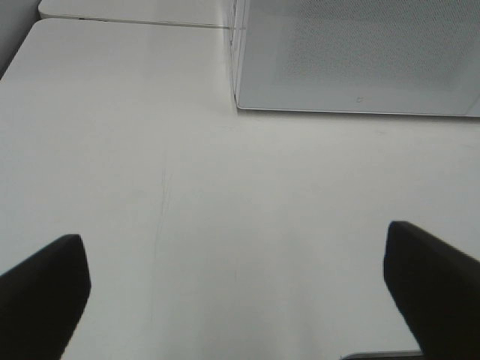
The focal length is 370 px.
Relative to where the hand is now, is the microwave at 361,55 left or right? Right.
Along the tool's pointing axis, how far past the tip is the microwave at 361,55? 14 in.
